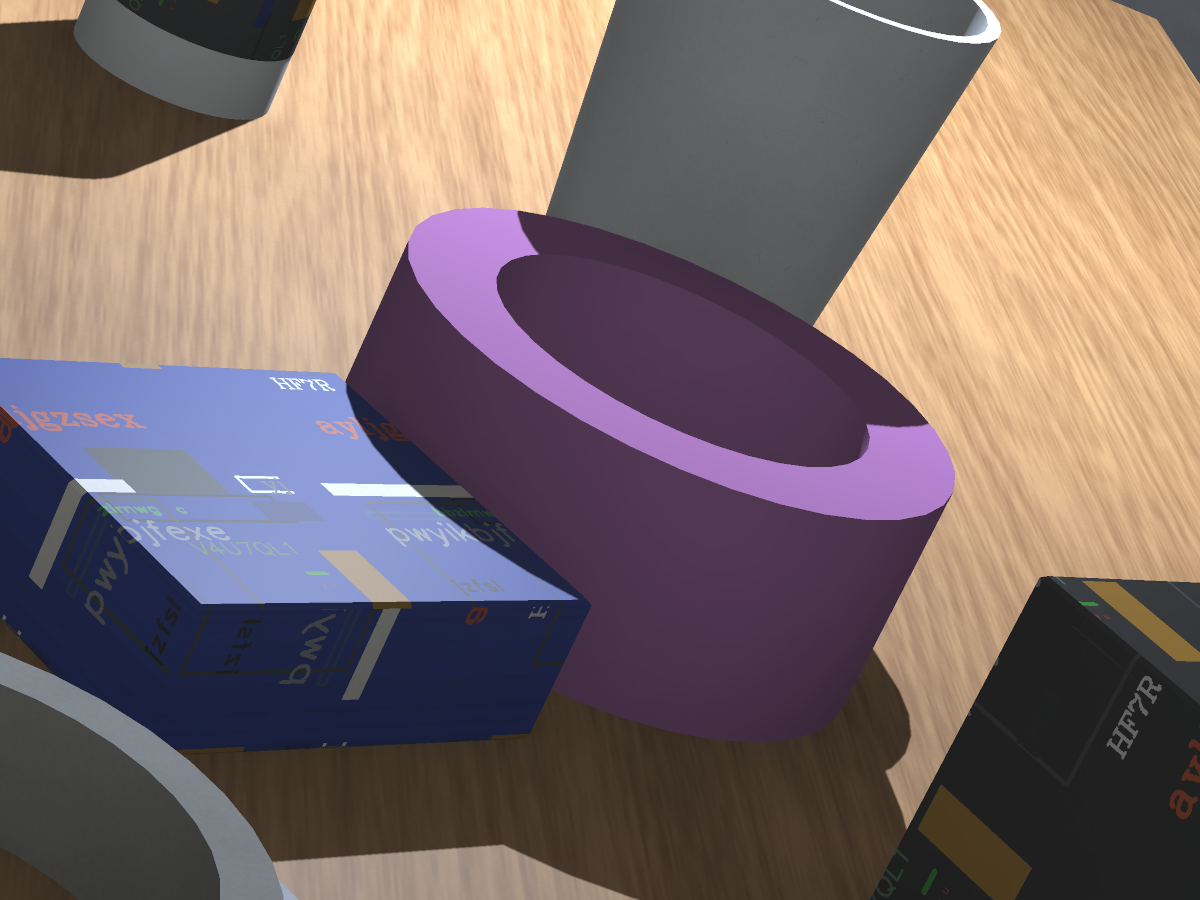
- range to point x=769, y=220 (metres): 0.832
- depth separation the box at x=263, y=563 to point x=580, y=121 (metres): 0.198
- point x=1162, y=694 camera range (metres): 0.638
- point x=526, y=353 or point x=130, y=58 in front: point x=526, y=353
